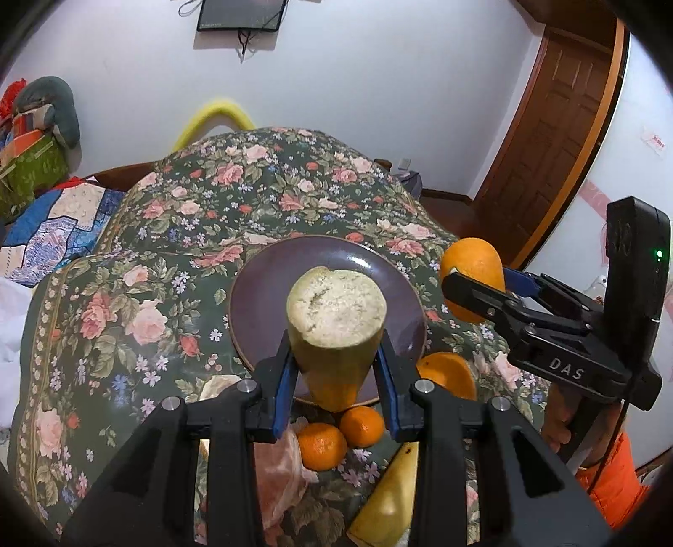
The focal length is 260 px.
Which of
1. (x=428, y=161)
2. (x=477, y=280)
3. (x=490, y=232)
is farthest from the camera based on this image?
(x=490, y=232)

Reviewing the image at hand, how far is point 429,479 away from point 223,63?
57.34 inches

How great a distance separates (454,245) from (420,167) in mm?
1876

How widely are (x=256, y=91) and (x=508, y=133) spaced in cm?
192.3

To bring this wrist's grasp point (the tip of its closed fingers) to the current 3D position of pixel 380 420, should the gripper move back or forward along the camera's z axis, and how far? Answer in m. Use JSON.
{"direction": "forward", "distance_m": 0.036}

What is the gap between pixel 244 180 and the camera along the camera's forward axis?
1.518ft

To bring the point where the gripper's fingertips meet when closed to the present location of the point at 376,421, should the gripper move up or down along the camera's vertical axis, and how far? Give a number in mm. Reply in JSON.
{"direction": "down", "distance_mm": 74}

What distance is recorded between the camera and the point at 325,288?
3.35 inches

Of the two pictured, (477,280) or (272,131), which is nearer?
(477,280)

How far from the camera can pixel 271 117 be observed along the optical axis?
1.18m

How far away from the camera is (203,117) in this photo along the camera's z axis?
3.318 feet

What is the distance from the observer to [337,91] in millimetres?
1179

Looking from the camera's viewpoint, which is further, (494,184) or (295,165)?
(494,184)

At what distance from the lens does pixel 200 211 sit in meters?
0.38

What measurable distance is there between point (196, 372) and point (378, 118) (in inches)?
64.05

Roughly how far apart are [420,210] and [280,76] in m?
1.07

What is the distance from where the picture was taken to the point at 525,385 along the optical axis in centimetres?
24.6

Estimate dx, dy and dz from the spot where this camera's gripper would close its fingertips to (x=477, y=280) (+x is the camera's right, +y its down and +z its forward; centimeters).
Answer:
(8.3, -2.9, 0.6)

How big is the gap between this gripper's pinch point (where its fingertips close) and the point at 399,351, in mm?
124

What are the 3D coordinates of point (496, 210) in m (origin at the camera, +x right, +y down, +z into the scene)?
(1.351, -0.518, 1.851)

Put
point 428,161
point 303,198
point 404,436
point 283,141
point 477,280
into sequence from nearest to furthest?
point 404,436
point 477,280
point 303,198
point 283,141
point 428,161

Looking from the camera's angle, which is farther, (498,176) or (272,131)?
(498,176)

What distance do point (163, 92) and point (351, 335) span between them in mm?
1463

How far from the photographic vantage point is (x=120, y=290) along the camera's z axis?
19.5cm

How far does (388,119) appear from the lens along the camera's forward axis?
4.606 ft

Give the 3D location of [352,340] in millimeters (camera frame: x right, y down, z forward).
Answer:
(4, 20, 74)

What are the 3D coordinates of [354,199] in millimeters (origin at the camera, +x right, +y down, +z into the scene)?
(34, -140, 494)
